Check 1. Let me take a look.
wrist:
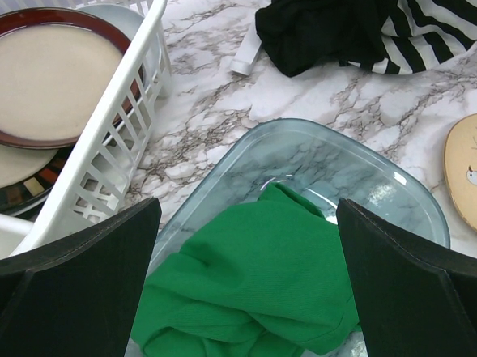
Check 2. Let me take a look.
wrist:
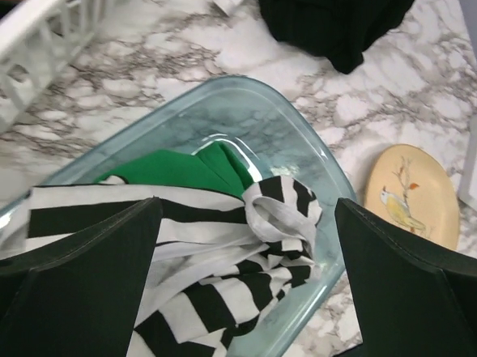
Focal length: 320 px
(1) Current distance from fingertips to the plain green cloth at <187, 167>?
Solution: Approximately 175 mm.
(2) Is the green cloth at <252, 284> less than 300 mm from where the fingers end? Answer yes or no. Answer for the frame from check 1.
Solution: Yes
